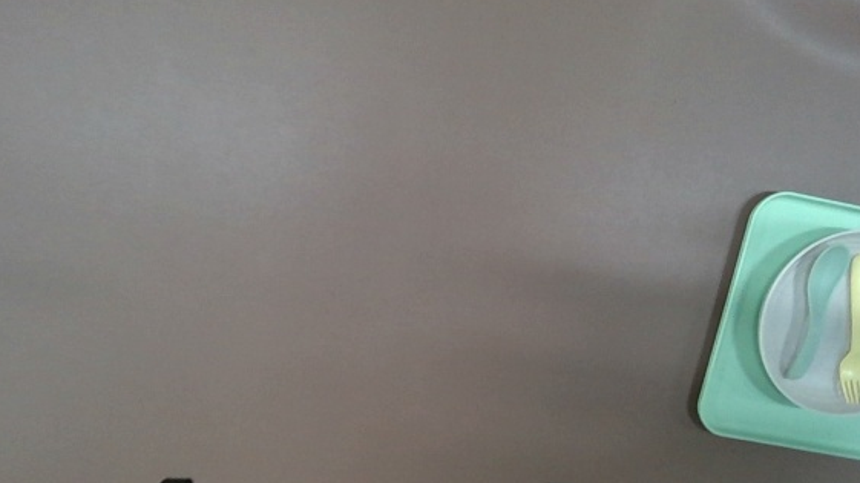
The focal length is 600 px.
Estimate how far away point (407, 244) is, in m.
0.602
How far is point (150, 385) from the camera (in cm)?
61.3
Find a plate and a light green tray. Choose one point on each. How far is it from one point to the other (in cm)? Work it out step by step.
Plate: at (782, 321), depth ≈ 62.1 cm
Light green tray: at (742, 405), depth ≈ 64.1 cm
Offset in the image plane ≈ 9.8 cm
Depth offset = 64.1 − 62.1 = 2.0 cm
Distance = √(offset in the image plane² + depth offset²) = √(9.8² + 2.0²) = 10.0 cm
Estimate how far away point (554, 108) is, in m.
0.588
